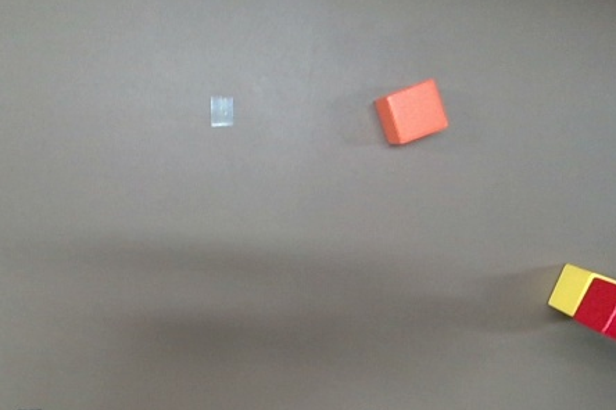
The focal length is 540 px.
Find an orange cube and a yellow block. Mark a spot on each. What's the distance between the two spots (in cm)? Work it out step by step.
Orange cube: at (409, 112), depth ≈ 52.1 cm
Yellow block: at (573, 281), depth ≈ 56.0 cm
Difference across the image ≈ 25.1 cm
Depth difference = 56.0 - 52.1 = 3.9 cm
Distance = sqrt(difference across the image^2 + depth difference^2) = sqrt(25.1^2 + 3.9^2) = 25.4 cm
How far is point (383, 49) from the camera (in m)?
0.552
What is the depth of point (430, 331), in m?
0.596
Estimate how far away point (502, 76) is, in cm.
55.4
